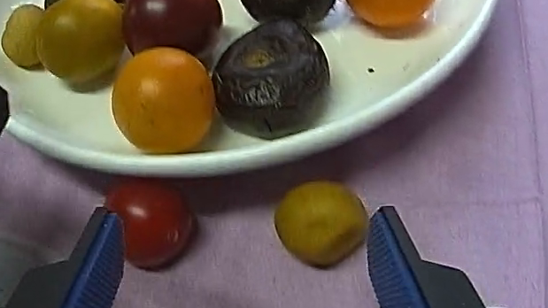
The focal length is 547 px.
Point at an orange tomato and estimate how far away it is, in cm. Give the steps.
Pixel: (162, 99)
Endpoints: (110, 100), (215, 100)
Size in pixels = 215 - 110 = 105 px
True size ≈ 3.6 cm
Distance = focal length · true size / size in pixels = 547 · 3.6 / 105 = 18.8 cm
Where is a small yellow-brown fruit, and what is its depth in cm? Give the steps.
Pixel: (320, 221)
Endpoints: (284, 246), (359, 198)
Size in pixels = √((359 - 284)² + (246 - 198)²) = 89 px
True size ≈ 2.7 cm
Distance = focal length · true size / size in pixels = 547 · 2.7 / 89 = 16.6 cm
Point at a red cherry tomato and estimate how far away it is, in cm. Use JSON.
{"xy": [151, 221], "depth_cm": 16.6}
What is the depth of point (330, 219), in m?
0.156
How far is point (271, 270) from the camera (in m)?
0.169
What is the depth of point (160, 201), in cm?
17.0
